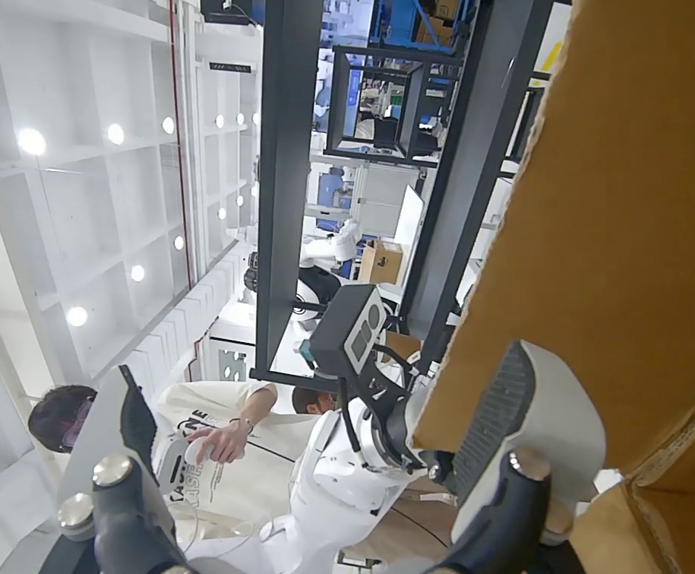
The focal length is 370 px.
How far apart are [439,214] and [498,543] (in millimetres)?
802

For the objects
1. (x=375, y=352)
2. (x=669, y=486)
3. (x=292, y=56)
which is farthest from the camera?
(x=292, y=56)

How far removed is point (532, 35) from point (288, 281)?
0.545 metres

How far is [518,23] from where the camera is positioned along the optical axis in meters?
0.509

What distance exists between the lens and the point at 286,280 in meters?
0.735

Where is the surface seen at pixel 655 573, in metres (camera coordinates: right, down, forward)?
(0.141, 0.129, 0.150)

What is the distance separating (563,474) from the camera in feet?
0.232

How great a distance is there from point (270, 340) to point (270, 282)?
13.5cm

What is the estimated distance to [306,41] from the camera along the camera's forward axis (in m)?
0.634

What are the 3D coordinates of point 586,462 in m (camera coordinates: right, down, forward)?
(0.048, 0.036, 0.072)

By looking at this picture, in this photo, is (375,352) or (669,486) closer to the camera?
(669,486)

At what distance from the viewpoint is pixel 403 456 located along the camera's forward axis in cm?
28.8

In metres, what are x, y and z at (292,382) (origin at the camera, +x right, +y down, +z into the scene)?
(-0.117, 0.201, 0.735)

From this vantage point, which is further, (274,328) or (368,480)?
(274,328)

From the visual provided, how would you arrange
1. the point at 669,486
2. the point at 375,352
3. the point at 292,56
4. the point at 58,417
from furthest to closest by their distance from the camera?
the point at 58,417, the point at 292,56, the point at 375,352, the point at 669,486

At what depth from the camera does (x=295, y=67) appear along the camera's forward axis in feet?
1.904

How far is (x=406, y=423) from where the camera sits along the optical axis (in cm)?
27.2

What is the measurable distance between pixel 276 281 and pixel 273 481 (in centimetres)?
46.8

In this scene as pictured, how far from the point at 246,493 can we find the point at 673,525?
80.2 centimetres

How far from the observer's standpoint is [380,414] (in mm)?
289

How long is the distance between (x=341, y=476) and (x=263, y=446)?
22.06 inches

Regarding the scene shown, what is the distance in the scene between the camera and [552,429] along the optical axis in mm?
73
